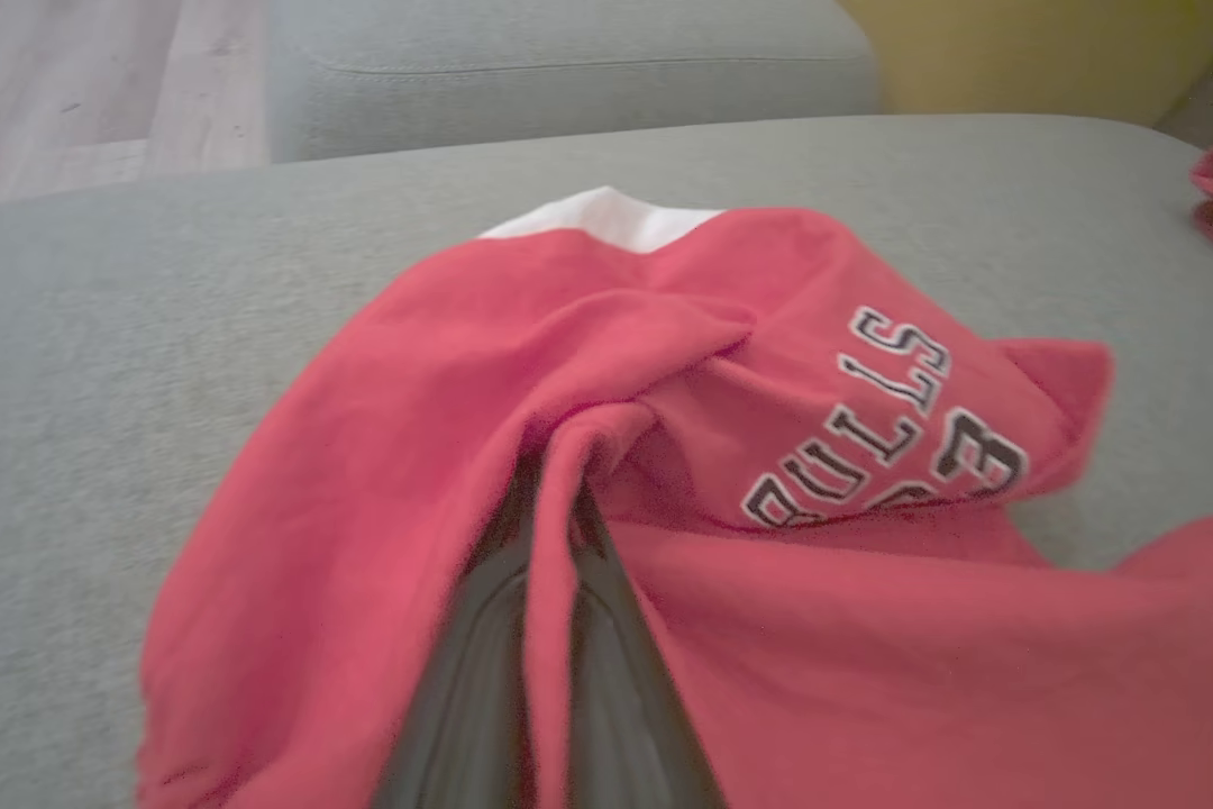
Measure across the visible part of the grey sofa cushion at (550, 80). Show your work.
Real span ≈ 54.5 cm
Edges: (267, 80), (876, 80)
Span in the image = 876 - 267 = 609 px
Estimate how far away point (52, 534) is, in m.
0.133
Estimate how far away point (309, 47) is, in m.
0.404
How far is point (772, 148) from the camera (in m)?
0.272
